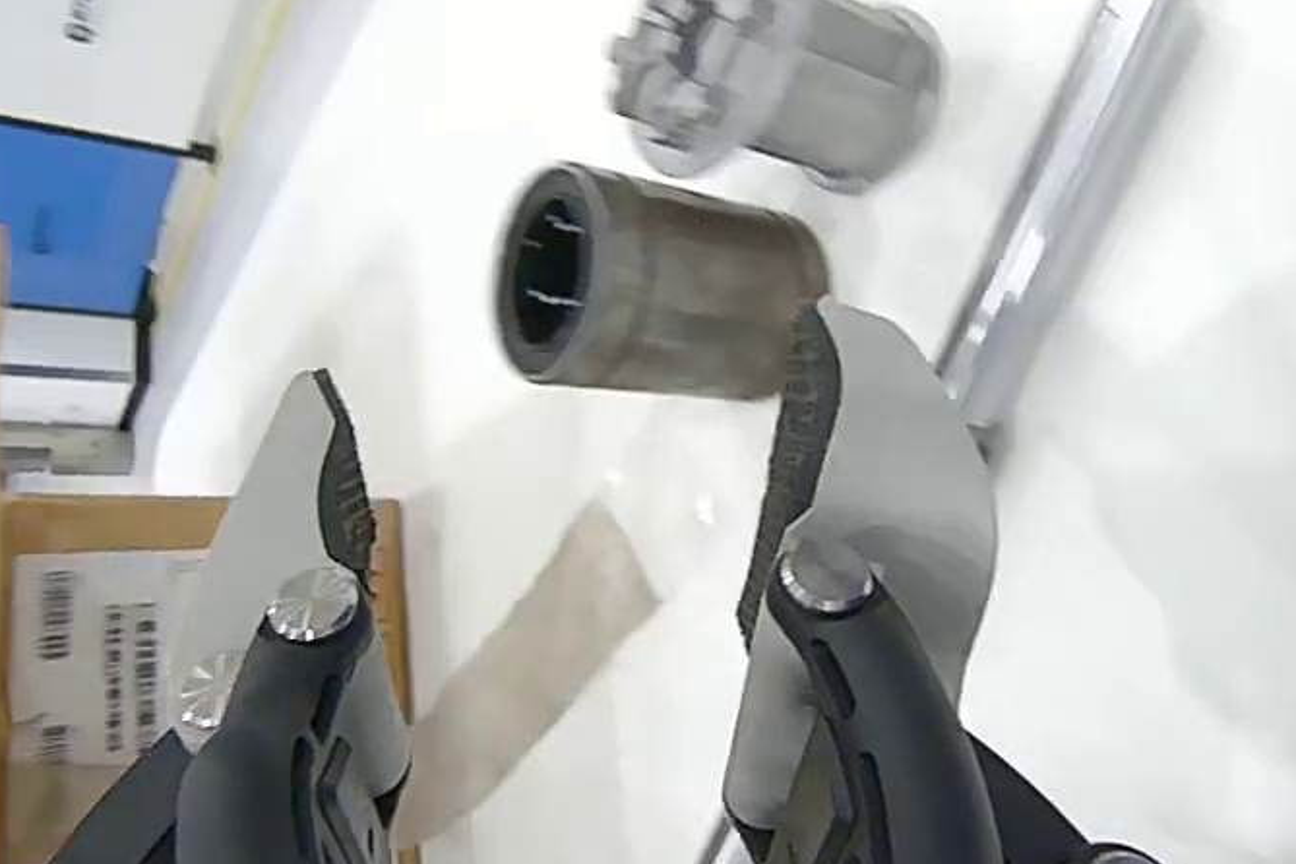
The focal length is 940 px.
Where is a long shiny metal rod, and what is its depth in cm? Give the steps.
Pixel: (1128, 61)
Edges: (1015, 183), (1103, 224)
Size in the image = sqrt((1103 - 1015)^2 + (224 - 183)^2) = 97 px
True size ≈ 1.8 cm
Distance = focal length * true size / size in the image = 940 * 1.8 / 97 = 17.4 cm
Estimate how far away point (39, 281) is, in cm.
429.3
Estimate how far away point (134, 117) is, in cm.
376.1
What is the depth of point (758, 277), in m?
0.215
